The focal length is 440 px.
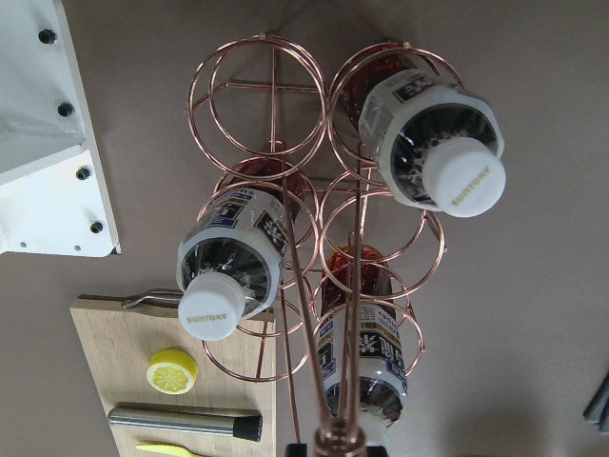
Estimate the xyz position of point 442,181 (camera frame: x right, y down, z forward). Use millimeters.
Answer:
(64, -23, 205)

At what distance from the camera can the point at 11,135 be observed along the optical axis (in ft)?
1.282

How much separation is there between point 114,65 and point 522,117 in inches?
14.05

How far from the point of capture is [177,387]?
554mm

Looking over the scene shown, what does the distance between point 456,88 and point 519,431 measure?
0.556 m

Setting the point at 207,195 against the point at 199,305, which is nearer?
the point at 199,305

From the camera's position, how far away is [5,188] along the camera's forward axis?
17.31 inches

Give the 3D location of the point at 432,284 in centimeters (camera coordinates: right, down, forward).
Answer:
(14.0, 5.8, 48.5)

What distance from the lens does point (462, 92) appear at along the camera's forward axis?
0.227 meters

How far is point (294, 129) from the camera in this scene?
0.404 meters

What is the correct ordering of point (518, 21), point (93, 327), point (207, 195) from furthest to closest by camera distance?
point (93, 327), point (207, 195), point (518, 21)

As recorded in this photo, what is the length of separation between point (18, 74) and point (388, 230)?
36.3 centimetres

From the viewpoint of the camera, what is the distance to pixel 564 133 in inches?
15.26

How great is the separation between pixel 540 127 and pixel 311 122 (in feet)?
0.656

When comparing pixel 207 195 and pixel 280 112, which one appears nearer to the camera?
pixel 280 112

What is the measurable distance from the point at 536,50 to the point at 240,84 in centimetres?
24.4

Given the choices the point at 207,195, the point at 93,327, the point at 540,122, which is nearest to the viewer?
the point at 540,122

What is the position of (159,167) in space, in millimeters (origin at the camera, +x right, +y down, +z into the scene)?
(-143, -63, 434)

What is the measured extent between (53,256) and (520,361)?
565 mm

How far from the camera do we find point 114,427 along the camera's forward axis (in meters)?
0.653

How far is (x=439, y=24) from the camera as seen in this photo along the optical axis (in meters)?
0.349

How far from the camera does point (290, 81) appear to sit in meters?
0.380

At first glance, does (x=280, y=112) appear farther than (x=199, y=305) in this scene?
Yes
